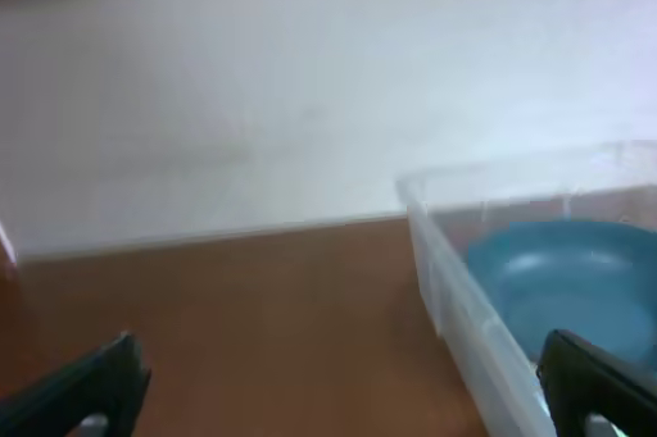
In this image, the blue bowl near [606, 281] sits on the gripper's right.
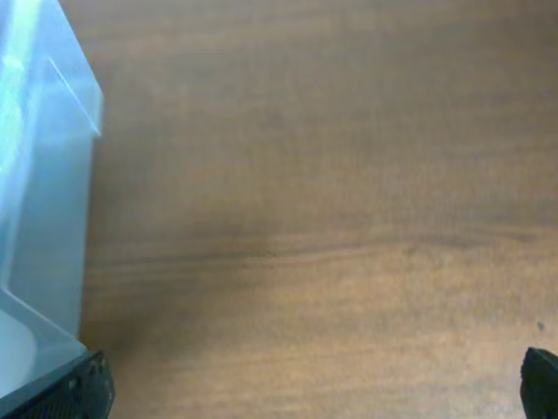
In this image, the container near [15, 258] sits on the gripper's left.
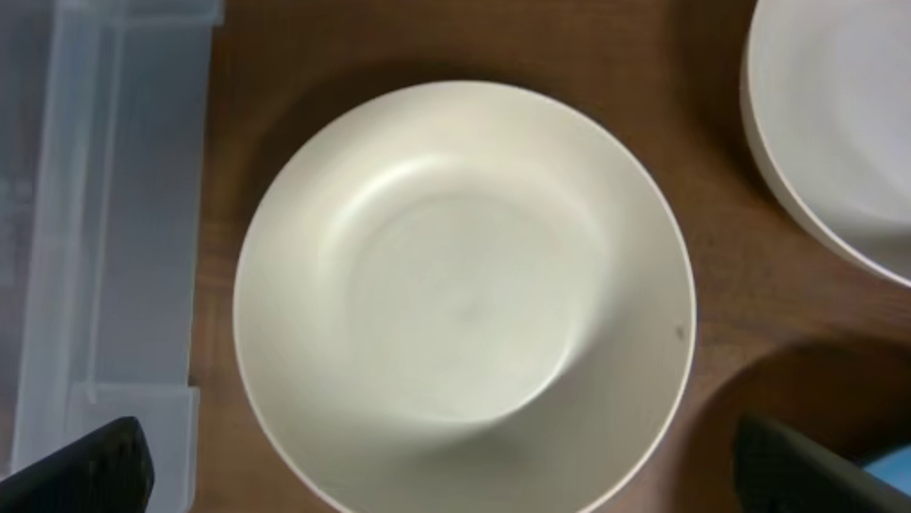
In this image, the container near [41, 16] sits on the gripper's left.
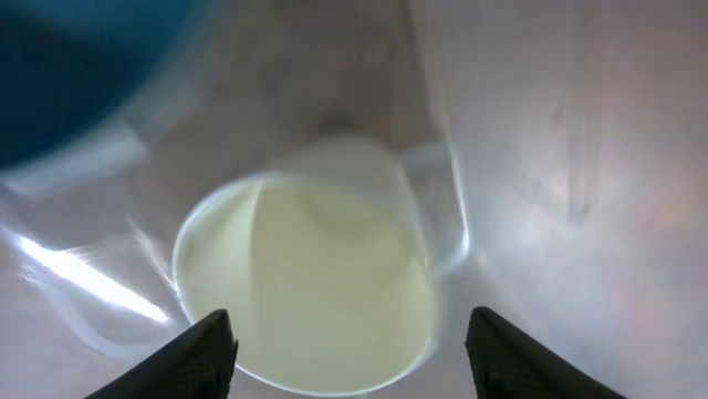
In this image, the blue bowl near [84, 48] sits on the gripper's left.
